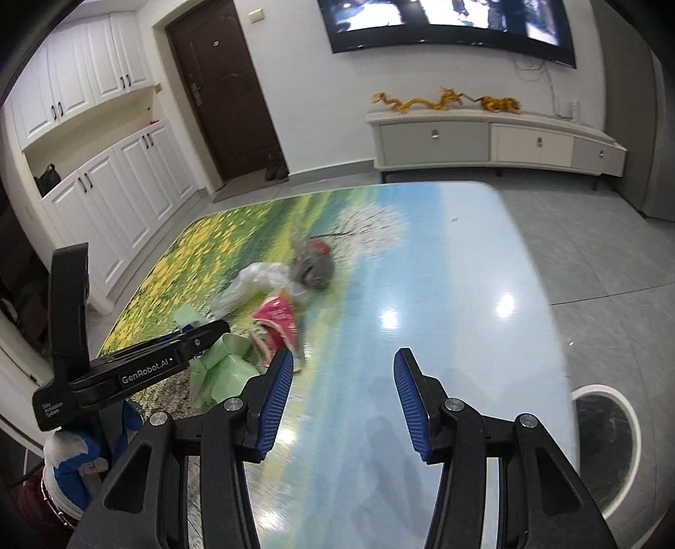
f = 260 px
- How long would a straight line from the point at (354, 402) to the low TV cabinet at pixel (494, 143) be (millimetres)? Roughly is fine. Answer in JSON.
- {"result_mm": 1451}
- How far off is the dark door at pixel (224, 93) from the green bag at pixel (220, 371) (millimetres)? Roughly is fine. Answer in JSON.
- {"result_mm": 2552}
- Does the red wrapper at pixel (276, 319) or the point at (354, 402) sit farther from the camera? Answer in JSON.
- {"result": "red wrapper at pixel (276, 319)"}
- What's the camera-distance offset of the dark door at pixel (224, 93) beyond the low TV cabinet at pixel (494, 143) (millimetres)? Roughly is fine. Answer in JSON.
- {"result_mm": 626}
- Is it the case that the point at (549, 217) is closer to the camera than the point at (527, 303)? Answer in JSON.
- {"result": false}
